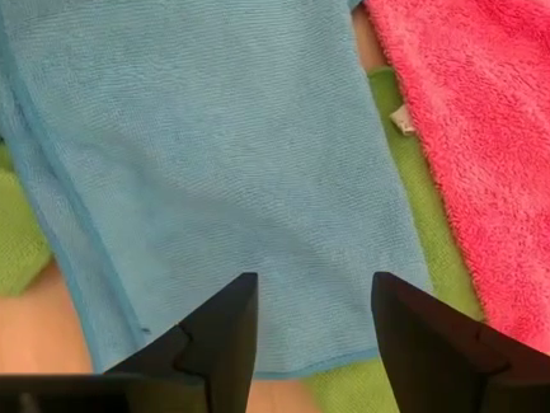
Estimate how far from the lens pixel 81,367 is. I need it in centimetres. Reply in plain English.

Pixel 81,367 sits about 24.4 centimetres away.

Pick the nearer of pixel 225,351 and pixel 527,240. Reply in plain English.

Pixel 225,351 is nearer.

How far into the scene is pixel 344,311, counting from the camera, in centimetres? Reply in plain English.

Depth: 21.4 centimetres.

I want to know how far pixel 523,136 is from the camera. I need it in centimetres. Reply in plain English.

I'd estimate 23.5 centimetres.

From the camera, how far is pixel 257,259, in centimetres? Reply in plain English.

I'd estimate 21.9 centimetres.

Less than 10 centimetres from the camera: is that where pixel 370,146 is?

no

